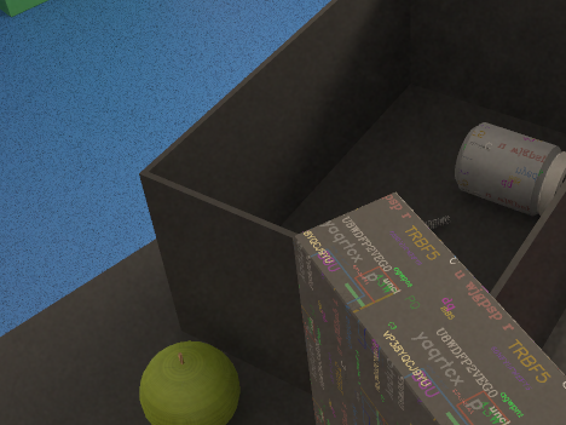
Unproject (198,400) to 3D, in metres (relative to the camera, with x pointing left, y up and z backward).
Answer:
(0.058, -0.130, -0.660)

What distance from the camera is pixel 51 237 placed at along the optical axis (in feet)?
5.832

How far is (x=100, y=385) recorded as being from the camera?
74.7 centimetres

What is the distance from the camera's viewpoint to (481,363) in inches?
15.96

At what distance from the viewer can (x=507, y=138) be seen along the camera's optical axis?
2.660 feet

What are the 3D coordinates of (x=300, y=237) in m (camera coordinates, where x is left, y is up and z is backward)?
(-0.009, -0.013, -0.471)

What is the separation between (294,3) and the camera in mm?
2285

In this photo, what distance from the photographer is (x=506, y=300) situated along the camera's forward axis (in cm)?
57.6

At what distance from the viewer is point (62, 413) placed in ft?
2.399

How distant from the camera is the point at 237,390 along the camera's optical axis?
0.685 meters

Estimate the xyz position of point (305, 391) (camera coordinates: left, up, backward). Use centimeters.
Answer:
(-1.7, -13.6, -72.3)

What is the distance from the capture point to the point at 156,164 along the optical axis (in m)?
0.668
